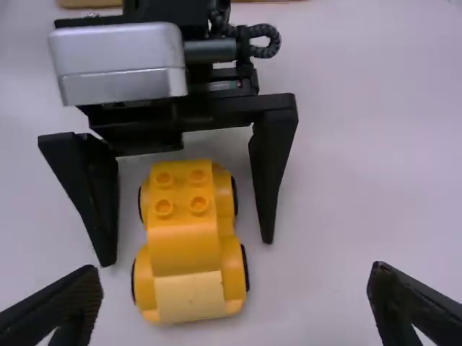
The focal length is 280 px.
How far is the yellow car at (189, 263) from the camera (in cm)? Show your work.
Actual size ≈ 8.0 cm
Edges: (182, 161), (193, 321)
Size in pixels = √((193 − 182)² + (321 − 161)²) = 160 px
Depth = focal length × actual size / size in pixels = 280 × 8.0 / 160 = 14.0 cm
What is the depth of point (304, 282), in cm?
17.0
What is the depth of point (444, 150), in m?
0.232
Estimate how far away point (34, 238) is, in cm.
18.6
